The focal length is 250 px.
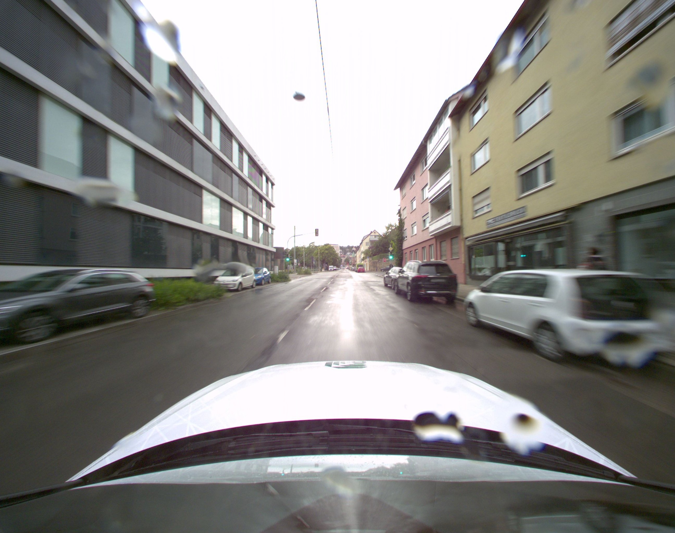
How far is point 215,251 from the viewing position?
2233 cm

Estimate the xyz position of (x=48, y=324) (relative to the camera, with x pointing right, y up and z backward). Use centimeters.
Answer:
(-674, -136, -580)

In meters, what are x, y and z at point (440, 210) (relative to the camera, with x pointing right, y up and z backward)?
(8.12, 4.47, -20.92)

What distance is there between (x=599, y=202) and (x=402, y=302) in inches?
273

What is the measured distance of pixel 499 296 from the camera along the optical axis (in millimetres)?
5372

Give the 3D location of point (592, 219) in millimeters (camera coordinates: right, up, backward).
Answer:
(7960, 1422, -8040)

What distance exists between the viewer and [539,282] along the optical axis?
4.59 m

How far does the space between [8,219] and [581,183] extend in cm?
1954

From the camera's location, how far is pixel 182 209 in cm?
1814

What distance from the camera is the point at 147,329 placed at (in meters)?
6.41

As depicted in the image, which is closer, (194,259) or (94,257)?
(94,257)

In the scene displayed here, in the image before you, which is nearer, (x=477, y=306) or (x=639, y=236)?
(x=477, y=306)

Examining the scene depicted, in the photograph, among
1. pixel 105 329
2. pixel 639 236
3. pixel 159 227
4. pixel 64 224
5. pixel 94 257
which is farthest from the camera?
pixel 159 227

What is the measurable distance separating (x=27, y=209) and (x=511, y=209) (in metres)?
19.7

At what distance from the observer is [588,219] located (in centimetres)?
815

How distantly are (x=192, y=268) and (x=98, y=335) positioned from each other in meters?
14.5

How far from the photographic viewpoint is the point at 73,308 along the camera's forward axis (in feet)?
20.3

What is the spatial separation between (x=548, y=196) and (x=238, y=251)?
26188mm

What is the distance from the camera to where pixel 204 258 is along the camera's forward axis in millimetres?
20979

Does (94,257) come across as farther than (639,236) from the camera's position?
Yes

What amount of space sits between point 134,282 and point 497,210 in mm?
15655

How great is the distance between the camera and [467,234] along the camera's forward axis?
53.1ft

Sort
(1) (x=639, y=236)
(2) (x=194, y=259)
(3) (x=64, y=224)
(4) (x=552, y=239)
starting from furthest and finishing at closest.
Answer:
1. (2) (x=194, y=259)
2. (3) (x=64, y=224)
3. (4) (x=552, y=239)
4. (1) (x=639, y=236)
